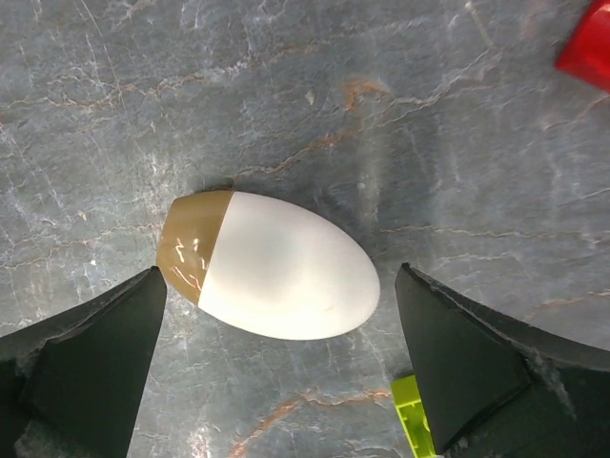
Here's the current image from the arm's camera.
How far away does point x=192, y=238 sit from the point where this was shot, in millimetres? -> About 172 millimetres
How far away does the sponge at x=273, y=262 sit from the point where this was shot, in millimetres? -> About 172 millimetres
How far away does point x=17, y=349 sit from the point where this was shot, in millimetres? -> About 73 millimetres
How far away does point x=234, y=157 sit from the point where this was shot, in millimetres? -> About 187 millimetres
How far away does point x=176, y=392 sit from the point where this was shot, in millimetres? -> About 217 millimetres
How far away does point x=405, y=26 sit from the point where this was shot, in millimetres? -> About 173 millimetres
